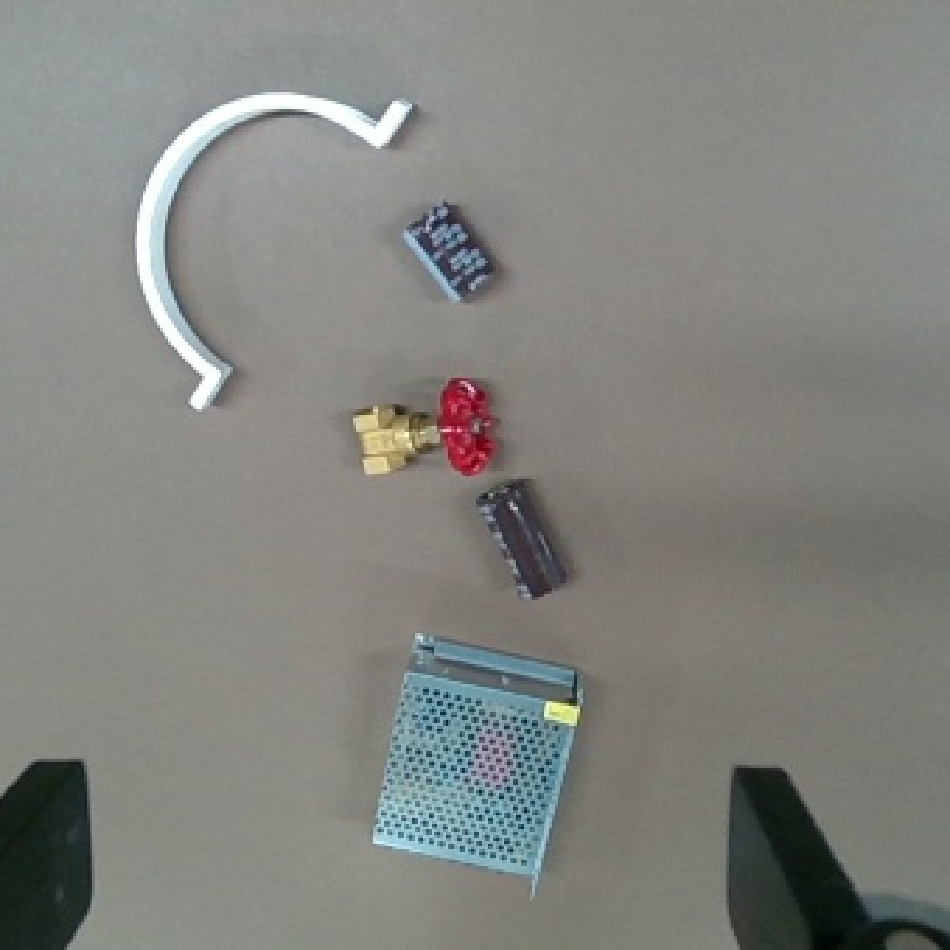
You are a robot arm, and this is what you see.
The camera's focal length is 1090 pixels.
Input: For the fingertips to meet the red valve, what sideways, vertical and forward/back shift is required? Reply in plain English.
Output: 0.1 in to the right, 1.3 in up and 16.1 in forward to reach the red valve.
